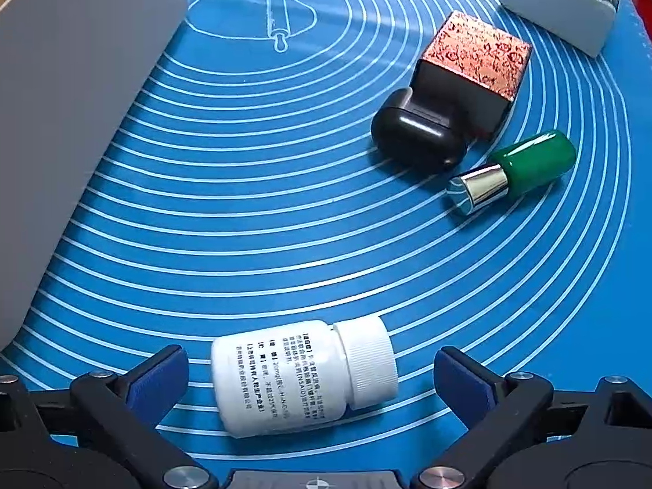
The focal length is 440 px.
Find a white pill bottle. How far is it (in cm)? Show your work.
Pixel: (288, 377)
Opposite edges: (215, 391), (394, 358)
Size in the image = √((394 - 215)² + (391 - 358)²) = 182 px
Real size ≈ 6.1 cm
Distance from the camera = focal length · real size / size in the image = 440 · 6.1 / 182 = 14.7 cm
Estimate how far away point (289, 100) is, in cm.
23.3
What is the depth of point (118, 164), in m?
0.214
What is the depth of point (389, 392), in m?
0.143
